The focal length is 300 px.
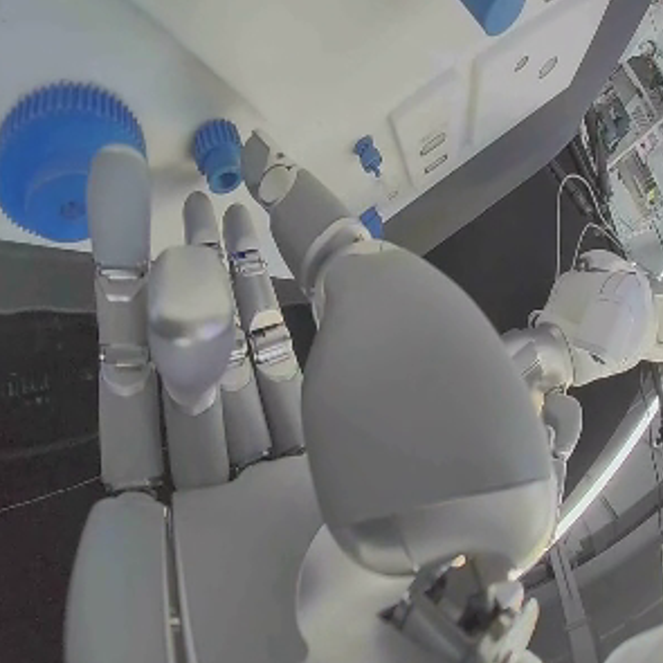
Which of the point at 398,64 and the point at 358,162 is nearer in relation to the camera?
the point at 398,64

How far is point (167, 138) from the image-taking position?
4.23 inches

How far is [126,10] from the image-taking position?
0.06 meters

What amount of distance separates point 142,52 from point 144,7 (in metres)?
0.02

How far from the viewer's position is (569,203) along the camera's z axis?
0.63 meters

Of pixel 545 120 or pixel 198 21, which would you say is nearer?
pixel 198 21

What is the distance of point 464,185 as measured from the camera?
0.36 m

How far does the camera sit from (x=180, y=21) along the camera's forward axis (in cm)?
6.1

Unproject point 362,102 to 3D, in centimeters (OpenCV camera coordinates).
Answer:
(1.8, -10.0, 14.7)

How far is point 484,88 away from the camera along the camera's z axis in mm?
172

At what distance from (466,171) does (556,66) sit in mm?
152

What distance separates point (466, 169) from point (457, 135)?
0.11 meters

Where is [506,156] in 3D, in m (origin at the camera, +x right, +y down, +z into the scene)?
(0.245, -0.186, 0.349)

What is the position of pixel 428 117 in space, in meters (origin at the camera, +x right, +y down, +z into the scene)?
(0.067, -0.115, 0.179)

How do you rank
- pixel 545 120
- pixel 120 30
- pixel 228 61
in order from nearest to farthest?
1. pixel 120 30
2. pixel 228 61
3. pixel 545 120

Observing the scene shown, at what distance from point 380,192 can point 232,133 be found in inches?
6.81

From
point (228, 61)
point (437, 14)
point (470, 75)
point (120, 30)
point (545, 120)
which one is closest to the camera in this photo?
point (120, 30)

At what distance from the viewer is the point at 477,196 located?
45.0 cm

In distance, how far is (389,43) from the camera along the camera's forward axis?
0.343 feet

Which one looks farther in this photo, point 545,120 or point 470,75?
point 545,120

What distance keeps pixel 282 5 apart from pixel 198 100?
0.05 meters

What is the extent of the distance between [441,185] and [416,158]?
12.4cm

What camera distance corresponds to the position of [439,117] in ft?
0.61
